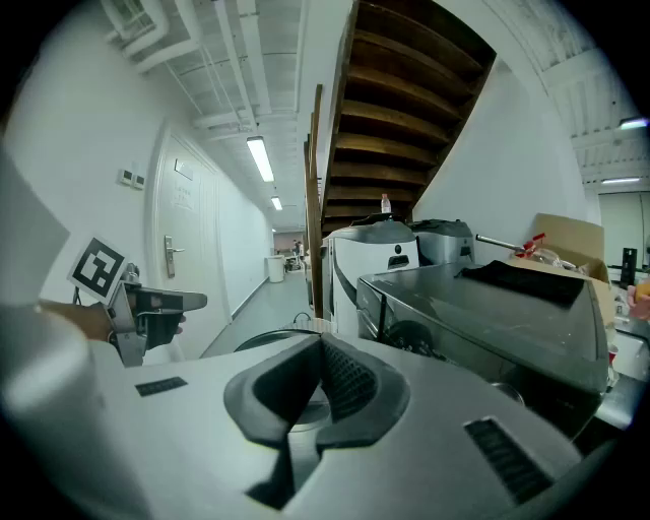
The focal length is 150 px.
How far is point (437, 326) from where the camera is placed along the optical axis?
18.4cm

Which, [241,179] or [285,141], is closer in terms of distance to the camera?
[285,141]

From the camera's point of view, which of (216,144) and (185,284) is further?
(216,144)

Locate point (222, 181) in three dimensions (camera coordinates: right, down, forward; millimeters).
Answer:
(-1496, -1135, 1924)

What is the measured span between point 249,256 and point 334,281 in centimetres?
253.7

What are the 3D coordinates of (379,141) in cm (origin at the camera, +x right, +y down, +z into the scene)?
(50.4, -103.1, 113.6)

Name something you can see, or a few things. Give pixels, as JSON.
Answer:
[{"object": "machine", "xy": [477, 306]}]

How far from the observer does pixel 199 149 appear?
4.120ft

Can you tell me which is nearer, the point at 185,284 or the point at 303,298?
the point at 185,284

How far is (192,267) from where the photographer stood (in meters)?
1.246

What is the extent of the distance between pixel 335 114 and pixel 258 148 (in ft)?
4.012

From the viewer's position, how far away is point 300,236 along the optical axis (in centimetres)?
448.9

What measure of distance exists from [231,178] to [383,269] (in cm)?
272.8

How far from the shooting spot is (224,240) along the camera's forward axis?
1995 millimetres

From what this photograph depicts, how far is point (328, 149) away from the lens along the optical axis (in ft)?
3.716

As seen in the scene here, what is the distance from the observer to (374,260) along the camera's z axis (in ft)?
2.611

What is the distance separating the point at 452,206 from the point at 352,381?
6.165ft

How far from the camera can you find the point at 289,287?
3.416m
